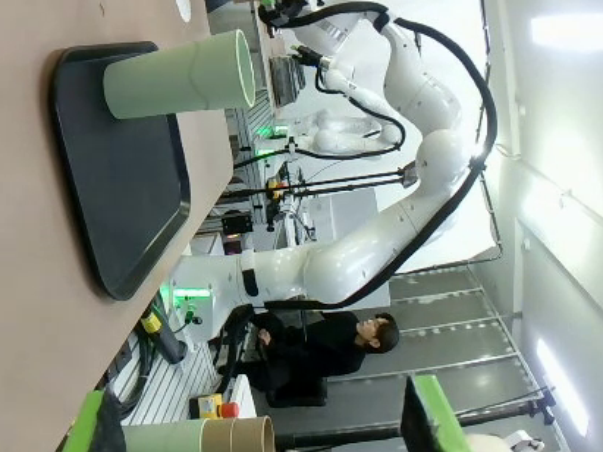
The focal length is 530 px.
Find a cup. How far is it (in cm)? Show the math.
Location: (207, 74)
Edge pixels: (171, 49), (186, 110)
Size in the image = sqrt((186 - 171)^2 + (110 - 49)^2) = 63 px
Real size: about 6.9 cm
Depth = focal length * real size / size in the image = 530 * 6.9 / 63 = 58.0 cm
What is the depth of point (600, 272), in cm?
284.7
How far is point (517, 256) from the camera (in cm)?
422.5
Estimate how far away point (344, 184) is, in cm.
252.4
